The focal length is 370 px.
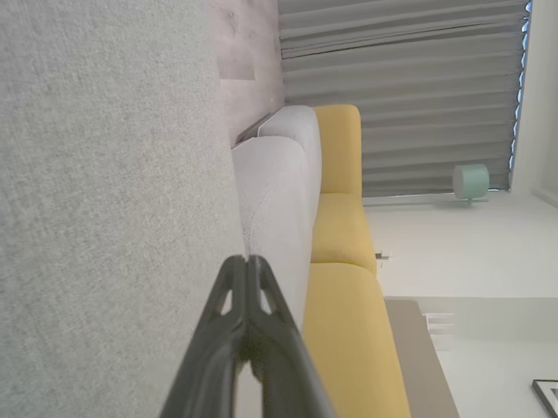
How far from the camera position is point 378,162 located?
12.098 feet

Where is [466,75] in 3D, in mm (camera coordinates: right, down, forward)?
(1596, -1143, 3379)

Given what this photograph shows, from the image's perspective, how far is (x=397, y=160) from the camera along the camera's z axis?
3.667 metres

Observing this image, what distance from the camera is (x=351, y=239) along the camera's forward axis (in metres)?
1.954

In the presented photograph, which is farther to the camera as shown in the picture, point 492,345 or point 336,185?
point 336,185

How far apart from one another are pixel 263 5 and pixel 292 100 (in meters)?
1.037

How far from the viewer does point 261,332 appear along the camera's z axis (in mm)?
73

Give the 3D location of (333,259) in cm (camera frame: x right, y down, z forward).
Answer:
(26.7, 24.9, 183.1)

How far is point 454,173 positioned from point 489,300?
1.542m

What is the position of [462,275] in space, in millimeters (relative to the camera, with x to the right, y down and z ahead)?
(1045, 386, 2178)

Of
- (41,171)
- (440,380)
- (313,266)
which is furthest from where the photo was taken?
(313,266)

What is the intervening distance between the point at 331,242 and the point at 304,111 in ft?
3.116

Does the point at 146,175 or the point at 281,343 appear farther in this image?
the point at 146,175

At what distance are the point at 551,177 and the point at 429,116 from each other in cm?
117.5

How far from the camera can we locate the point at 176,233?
225mm

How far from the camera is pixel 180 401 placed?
0.059 metres

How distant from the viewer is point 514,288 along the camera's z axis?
6.616 feet

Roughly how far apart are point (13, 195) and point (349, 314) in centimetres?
134.6

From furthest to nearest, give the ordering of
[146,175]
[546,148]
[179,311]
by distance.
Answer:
1. [546,148]
2. [179,311]
3. [146,175]

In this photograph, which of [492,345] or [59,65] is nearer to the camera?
[59,65]

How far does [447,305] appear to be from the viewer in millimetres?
1985

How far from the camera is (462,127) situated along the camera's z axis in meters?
3.519

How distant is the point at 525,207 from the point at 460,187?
59.0 cm
